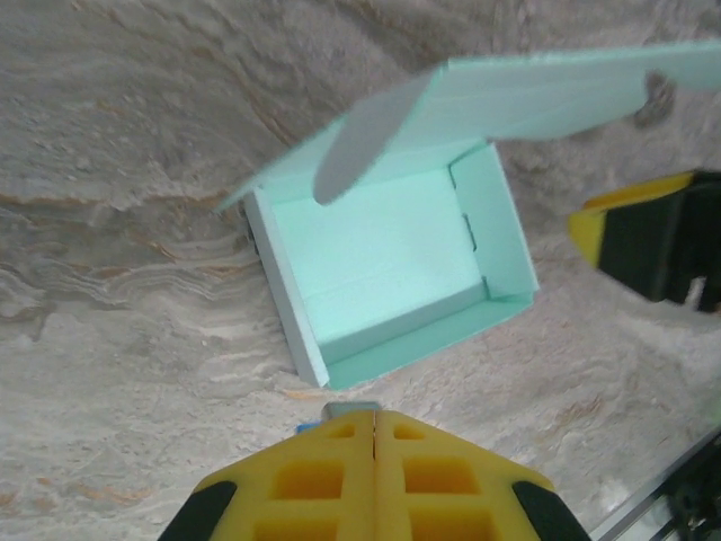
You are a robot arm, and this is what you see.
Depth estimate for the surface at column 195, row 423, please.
roughly 22.3 cm

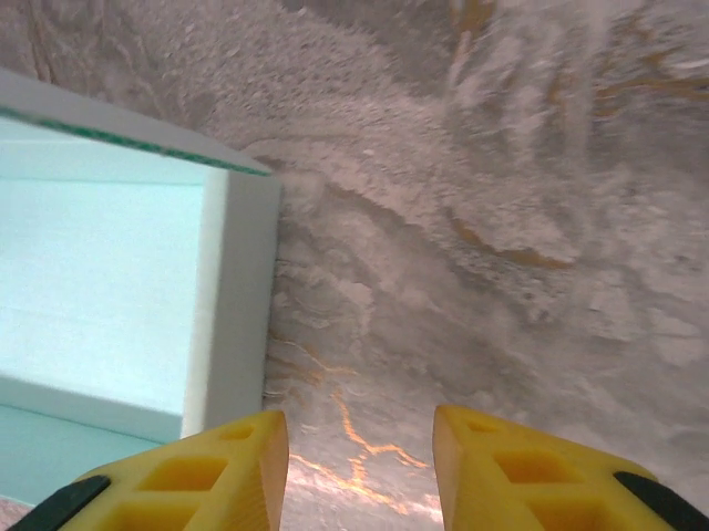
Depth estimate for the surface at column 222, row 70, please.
roughly 16.1 cm

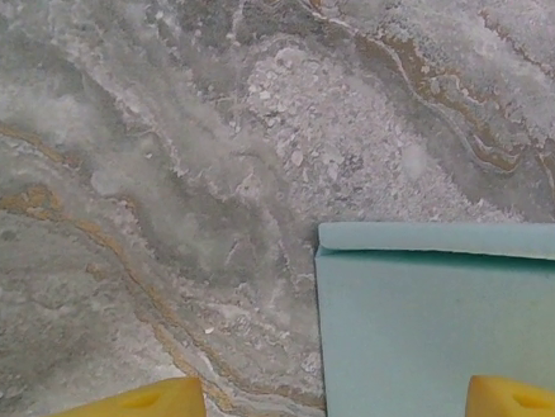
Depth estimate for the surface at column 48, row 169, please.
roughly 10.6 cm

